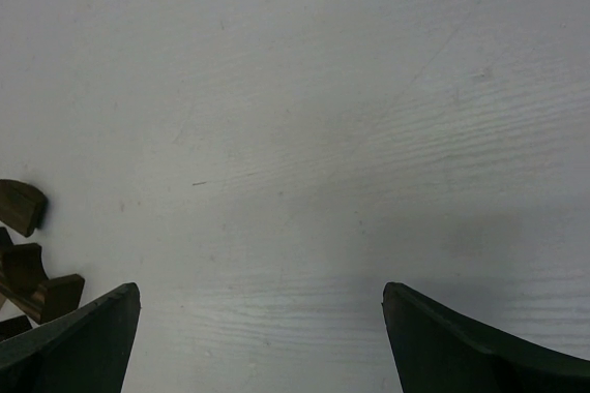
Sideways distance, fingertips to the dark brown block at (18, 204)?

0.171m to the left

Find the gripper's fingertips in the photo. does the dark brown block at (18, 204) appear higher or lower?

higher

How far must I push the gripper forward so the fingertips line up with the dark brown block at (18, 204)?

0.112m

